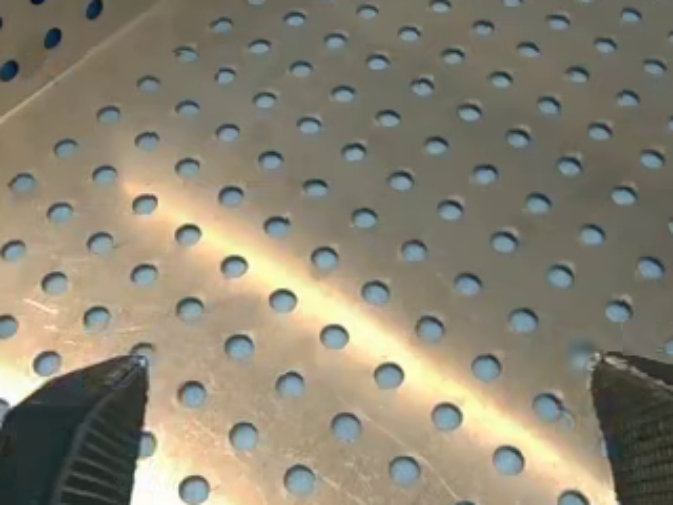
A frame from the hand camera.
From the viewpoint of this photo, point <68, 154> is 269mm away.
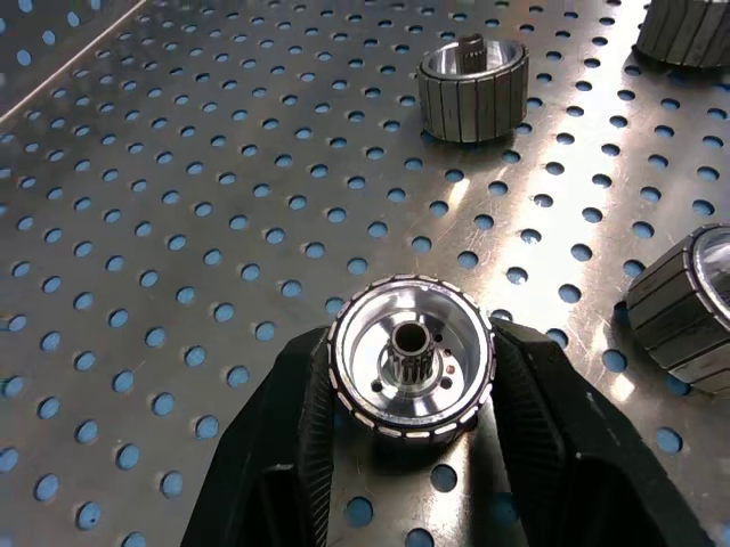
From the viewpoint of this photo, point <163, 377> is 135mm away.
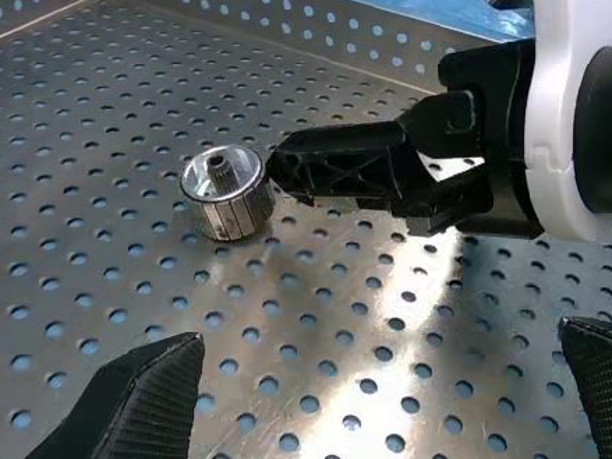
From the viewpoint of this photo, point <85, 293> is 234mm away.
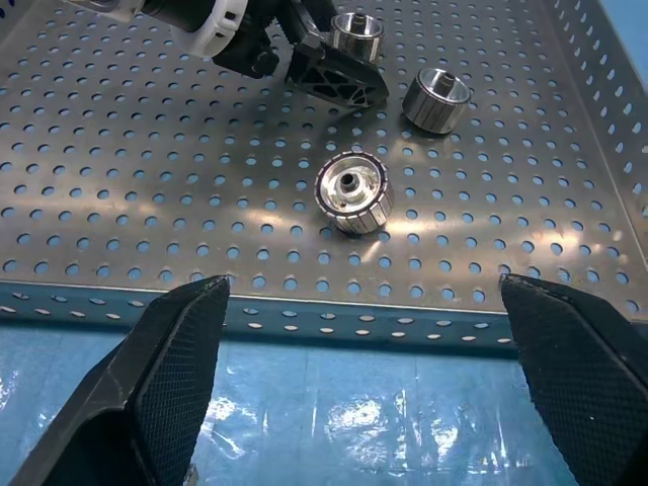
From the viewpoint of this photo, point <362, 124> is 277mm away.
